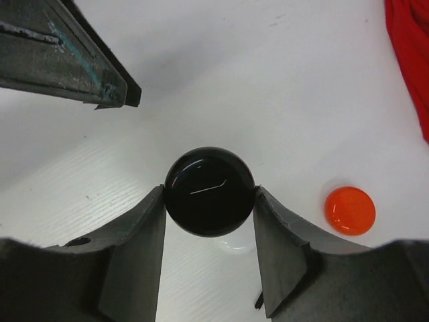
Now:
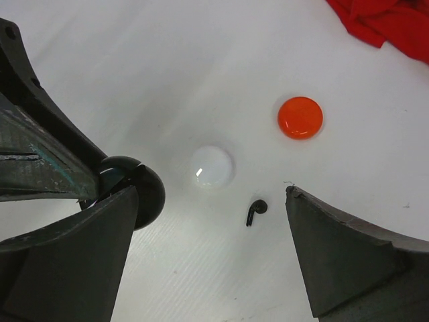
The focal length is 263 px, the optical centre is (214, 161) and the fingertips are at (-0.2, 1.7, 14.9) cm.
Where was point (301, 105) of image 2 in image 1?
[355, 199]
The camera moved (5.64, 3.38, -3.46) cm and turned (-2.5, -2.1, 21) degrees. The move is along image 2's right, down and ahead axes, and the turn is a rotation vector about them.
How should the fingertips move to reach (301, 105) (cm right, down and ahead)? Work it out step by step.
In image 1: (355, 199)
Lens distortion: small
With the camera's turn undone = (355, 199) rotated by (2.5, 2.1, -21) degrees = (370, 133)
Parallax in x = 370 − 301 = 69 px
Pixels from centre = 370 − 214 = 156 px
Depth = (focal length × move right − pixels from centre × move ahead) ÷ parallax = (263 × 5.64 − 156 × (-3.46)) ÷ 69 = (1483.32 − (-539.76)) ÷ 69 = 2023.08 ÷ 69 = 29.3 cm
Right of the camera = (x − centre x) × depth ÷ focal length = (301 − 214) × 29.3 ÷ 263 = 9.7 cm
Down from the camera = (y − centre y) × depth ÷ focal length = (105 − 161) × 29.3 ÷ 263 = -6.2 cm
From the fingertips = (right, down, depth) − fingertips = (9.7, -6.2, 29.3) − (-0.2, 1.7, 14.9) = (9.9, -7.9, 14.4) cm
Between the fingers? no
